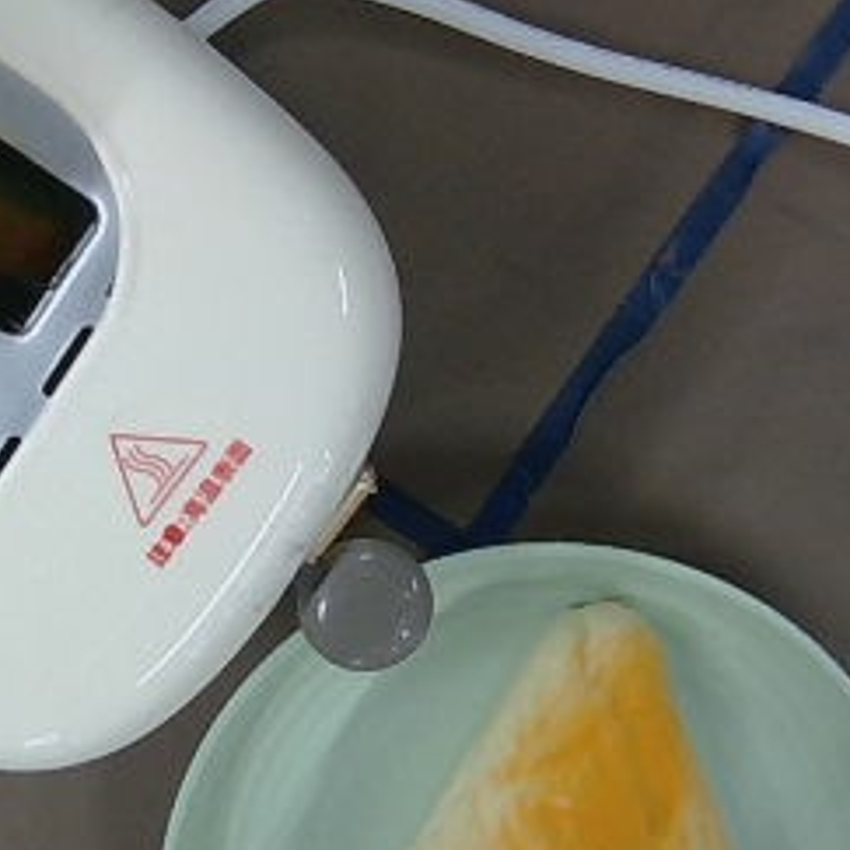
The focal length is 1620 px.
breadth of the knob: 2.4 cm
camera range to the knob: 28.5 cm
